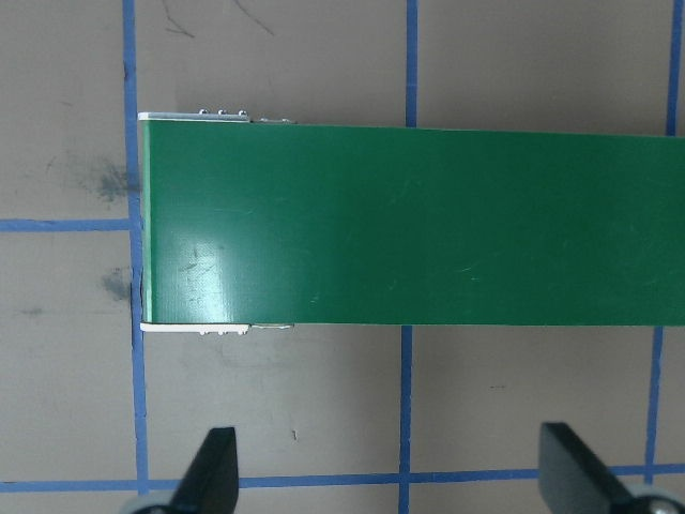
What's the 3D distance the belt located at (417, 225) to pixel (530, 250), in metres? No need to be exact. 0.09
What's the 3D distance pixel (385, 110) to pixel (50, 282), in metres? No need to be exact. 0.33
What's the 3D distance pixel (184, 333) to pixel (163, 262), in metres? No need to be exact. 0.10
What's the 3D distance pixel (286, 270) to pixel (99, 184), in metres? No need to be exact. 0.19
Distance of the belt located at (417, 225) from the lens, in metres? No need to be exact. 0.38
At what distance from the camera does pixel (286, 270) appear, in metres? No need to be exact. 0.37
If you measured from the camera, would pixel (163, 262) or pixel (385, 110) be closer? pixel (163, 262)
